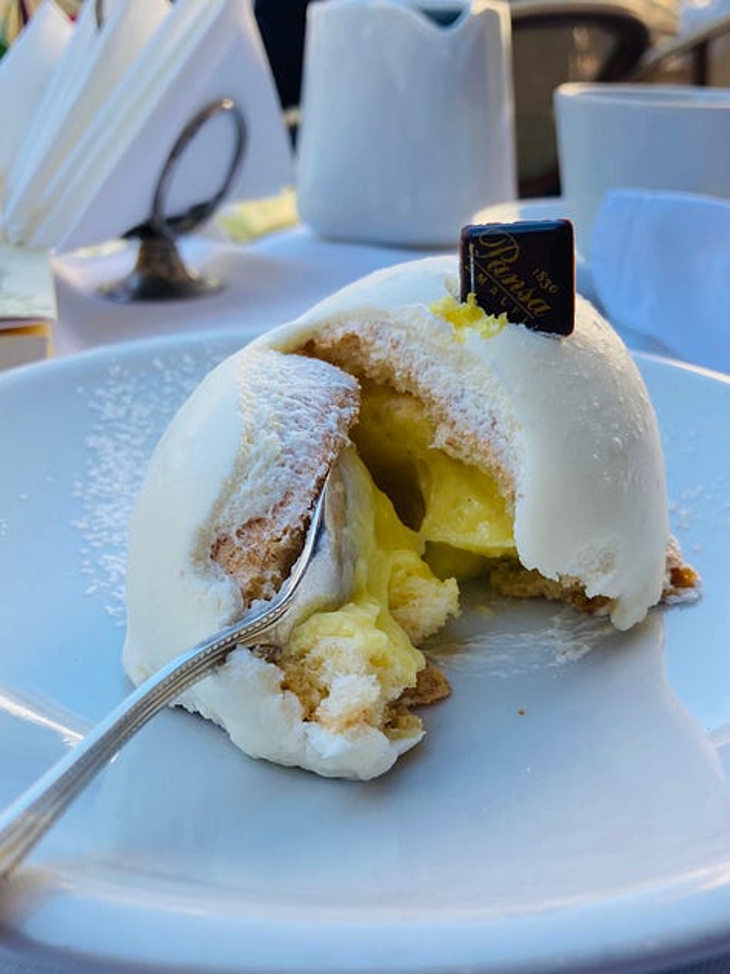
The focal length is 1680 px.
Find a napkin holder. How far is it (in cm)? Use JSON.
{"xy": [167, 230], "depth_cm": 48.6}
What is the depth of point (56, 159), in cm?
46.1
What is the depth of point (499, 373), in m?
0.297
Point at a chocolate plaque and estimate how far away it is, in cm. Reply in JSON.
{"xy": [522, 272], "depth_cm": 29.9}
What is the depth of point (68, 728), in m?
0.273
